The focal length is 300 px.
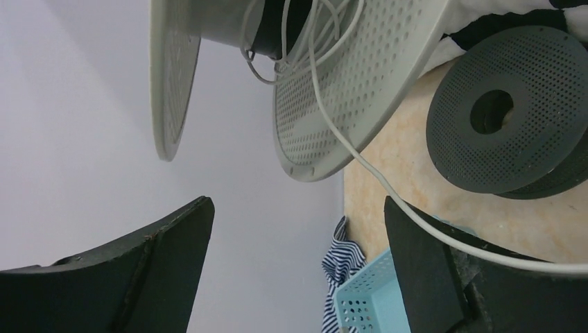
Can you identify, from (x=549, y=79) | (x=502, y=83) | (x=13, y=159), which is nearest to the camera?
(x=549, y=79)

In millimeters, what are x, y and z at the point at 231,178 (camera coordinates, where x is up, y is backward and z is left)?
(-28, -716, 162)

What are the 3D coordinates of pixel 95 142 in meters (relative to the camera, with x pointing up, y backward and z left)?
(0.050, -0.620, 0.426)

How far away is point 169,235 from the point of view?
0.325ft

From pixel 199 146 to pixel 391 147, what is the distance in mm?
436

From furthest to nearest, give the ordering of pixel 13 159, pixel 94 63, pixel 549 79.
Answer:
pixel 94 63, pixel 13 159, pixel 549 79

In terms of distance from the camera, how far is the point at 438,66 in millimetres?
537

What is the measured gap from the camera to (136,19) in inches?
28.47

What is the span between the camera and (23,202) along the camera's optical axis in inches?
21.61

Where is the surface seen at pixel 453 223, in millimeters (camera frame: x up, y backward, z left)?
(-88, -461, -239)

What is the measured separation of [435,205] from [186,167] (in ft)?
1.714

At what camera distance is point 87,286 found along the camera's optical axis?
0.198 ft

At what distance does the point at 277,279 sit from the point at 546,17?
64.6cm

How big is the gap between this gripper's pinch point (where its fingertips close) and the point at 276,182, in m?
0.611

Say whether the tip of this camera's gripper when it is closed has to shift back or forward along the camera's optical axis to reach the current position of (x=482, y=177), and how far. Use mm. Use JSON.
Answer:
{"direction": "forward", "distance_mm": 208}

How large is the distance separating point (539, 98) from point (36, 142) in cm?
81.4

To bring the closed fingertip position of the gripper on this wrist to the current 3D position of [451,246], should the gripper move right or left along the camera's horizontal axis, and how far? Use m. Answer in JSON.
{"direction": "right", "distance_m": 0.045}

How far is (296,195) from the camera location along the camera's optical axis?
768 millimetres

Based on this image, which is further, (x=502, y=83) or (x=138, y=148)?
(x=138, y=148)

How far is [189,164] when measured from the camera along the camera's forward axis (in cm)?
68.7

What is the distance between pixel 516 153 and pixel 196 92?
664mm

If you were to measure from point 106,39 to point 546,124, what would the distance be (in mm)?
833

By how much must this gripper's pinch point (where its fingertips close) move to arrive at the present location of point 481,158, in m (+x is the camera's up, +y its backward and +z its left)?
(0.029, -0.213, -0.223)

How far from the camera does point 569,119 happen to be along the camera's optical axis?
285 millimetres

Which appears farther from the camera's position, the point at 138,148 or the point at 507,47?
the point at 138,148

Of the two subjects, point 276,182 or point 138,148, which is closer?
point 138,148

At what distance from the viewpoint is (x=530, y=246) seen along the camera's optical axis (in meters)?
0.357
